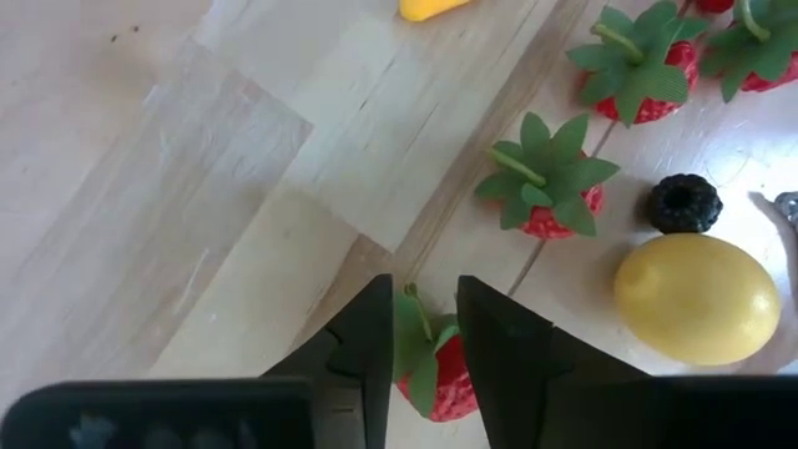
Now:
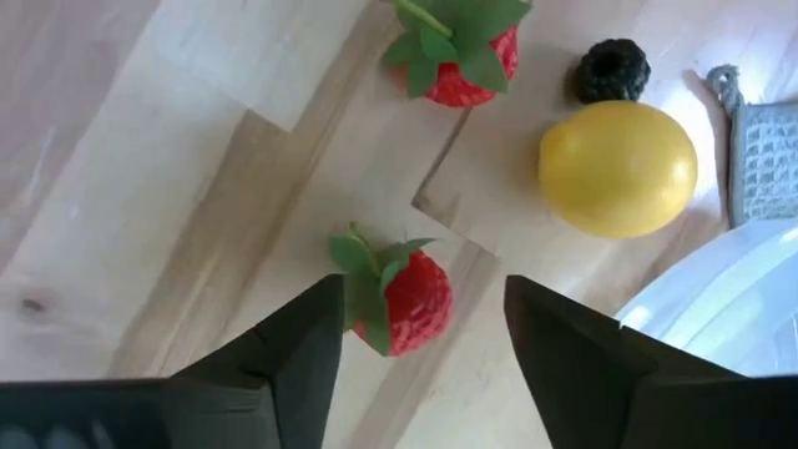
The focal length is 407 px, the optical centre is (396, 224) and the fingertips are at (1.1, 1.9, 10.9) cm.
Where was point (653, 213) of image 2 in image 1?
[736, 346]
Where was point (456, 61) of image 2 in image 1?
[550, 206]
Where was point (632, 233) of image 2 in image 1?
[712, 362]
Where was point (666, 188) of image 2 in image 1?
[748, 324]
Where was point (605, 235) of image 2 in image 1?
[681, 358]
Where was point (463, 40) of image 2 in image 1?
[556, 189]
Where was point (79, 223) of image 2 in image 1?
[216, 326]
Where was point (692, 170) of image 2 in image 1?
[774, 306]
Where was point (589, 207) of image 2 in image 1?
[665, 330]
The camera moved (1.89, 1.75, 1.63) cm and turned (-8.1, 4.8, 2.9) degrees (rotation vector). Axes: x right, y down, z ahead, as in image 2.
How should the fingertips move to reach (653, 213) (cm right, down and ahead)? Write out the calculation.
Same point in image 1: (736, 346)
Lens distortion: small
Without the rotation = (736, 346) rotated by (8.1, -4.8, -2.9) degrees = (677, 265)
Disparity in y = 265 - 213 = 52 px
Pixels from centre = 265 - 224 = 41 px
Depth = (focal length * move down - pixels from centre * move ahead) / disparity = (407 * 1.75 - 41 * 1.63) / 52 = (712.25 - 66.83) / 52 = 645.42 / 52 = 12.4 cm
Right of the camera = (x - centre x) * depth / focal length = (653 - 396) * 12.4 / 407 = 7.8 cm
Down from the camera = (y - centre y) * depth / focal length = (213 - 224) * 12.4 / 407 = -0.3 cm
From the fingertips = (right, down, depth) - fingertips = (7.8, -0.3, 12.4) - (1.1, 1.9, 10.9) = (6.7, -2.2, 1.5) cm
Is that point where the fingertips would close? no
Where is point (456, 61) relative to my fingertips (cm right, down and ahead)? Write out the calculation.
Same point in image 1: (550, 206)
Lens distortion: small
Without the rotation = (550, 206) rotated by (8.1, -4.8, -2.9) degrees = (512, 142)
Disparity in y = 142 - 61 = 81 px
Pixels from centre = 142 - 224 = -82 px
Depth = (focal length * move down - pixels from centre * move ahead) / disparity = (407 * 1.75 - (-82) * 1.63) / 81 = (712.25 - (-133.66)) / 81 = 845.91 / 81 = 10.4 cm
Right of the camera = (x - centre x) * depth / focal length = (456 - 396) * 10.4 / 407 = 1.5 cm
Down from the camera = (y - centre y) * depth / focal length = (61 - 224) * 10.4 / 407 = -4.2 cm
From the fingertips = (right, down, depth) - fingertips = (1.5, -4.2, 10.4) - (1.1, 1.9, 10.9) = (0.4, -6.1, -0.5) cm
Is that point where the fingertips would close? no
